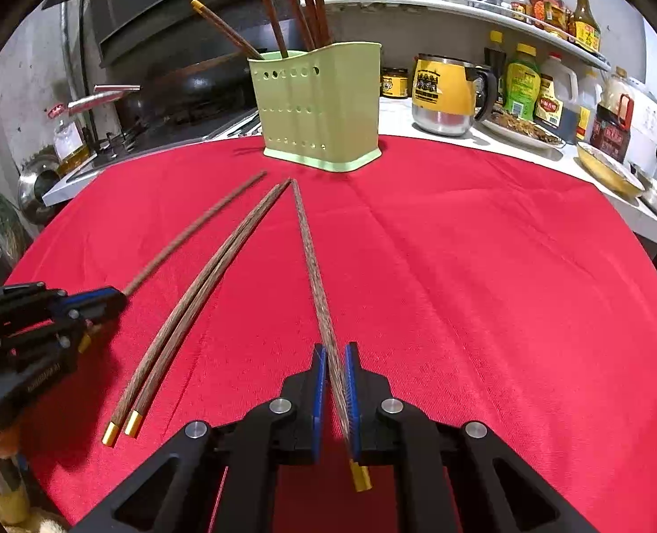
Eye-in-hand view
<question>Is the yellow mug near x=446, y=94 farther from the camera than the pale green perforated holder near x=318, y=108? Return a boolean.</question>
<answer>True</answer>
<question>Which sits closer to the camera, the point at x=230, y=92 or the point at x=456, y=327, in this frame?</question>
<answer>The point at x=456, y=327.</answer>
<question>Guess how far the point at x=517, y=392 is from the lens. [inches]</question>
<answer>~4.1 inches.</answer>
